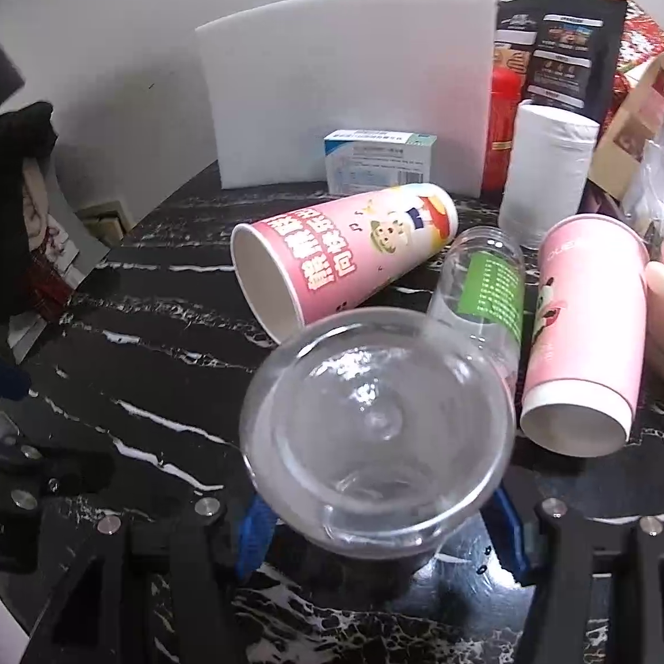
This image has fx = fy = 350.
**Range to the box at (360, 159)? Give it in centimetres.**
The box at (360, 159) sits about 34.9 cm away.

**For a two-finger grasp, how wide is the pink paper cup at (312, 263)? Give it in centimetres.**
I'd estimate 6.8 cm.

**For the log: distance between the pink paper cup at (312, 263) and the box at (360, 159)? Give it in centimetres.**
roughly 22.4 cm

